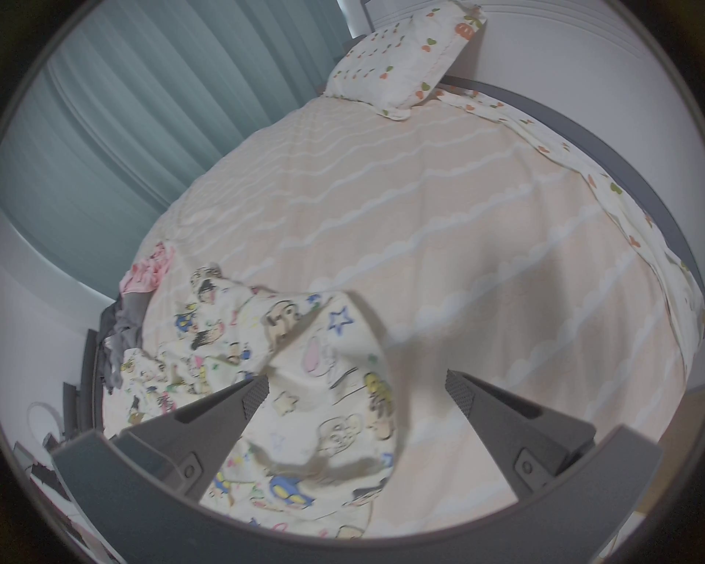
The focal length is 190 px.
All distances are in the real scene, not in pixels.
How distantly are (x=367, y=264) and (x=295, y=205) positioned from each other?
0.557 ft

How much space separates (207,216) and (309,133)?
14.13 inches

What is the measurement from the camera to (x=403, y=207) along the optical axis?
0.206 m

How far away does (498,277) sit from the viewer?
0.139 meters

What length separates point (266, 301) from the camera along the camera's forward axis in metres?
0.177

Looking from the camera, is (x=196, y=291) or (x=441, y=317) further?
(x=196, y=291)

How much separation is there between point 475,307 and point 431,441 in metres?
0.108

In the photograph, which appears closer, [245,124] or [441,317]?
[441,317]

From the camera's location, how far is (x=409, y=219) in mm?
196

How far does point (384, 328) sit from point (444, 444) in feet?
0.334

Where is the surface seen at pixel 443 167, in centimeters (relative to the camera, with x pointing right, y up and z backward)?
(12.3, 15.4, -21.7)

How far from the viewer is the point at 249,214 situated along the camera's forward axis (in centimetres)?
33.0

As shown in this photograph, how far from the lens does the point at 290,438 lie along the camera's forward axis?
0.131 meters

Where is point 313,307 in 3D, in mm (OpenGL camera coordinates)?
(-33, -21, -157)

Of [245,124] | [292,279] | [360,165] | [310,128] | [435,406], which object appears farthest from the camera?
[245,124]

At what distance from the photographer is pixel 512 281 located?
0.436ft

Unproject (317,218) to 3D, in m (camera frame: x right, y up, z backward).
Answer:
(-0.047, 0.085, -0.247)

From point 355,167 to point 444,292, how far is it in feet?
0.779

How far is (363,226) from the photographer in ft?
0.703

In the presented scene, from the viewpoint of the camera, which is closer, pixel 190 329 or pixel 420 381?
pixel 420 381

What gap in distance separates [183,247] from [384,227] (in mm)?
513

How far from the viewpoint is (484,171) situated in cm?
19.5

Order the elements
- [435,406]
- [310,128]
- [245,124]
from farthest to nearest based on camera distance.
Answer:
[245,124], [310,128], [435,406]
